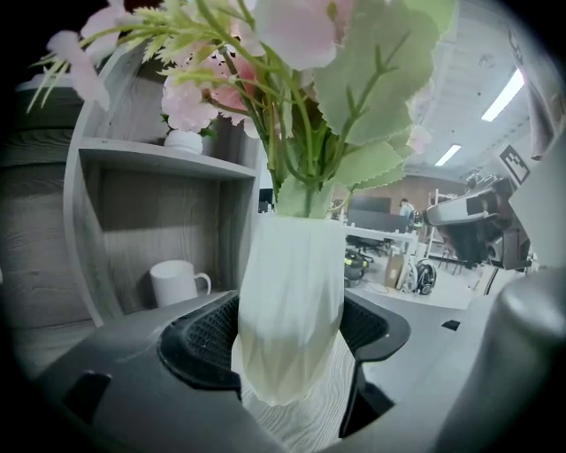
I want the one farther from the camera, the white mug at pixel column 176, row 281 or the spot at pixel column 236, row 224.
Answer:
The spot at pixel column 236, row 224
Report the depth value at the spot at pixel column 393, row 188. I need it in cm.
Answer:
236.8 cm
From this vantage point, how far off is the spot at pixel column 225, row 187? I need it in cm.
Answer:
28.7 cm
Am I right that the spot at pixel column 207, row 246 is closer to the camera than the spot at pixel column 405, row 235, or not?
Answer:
Yes
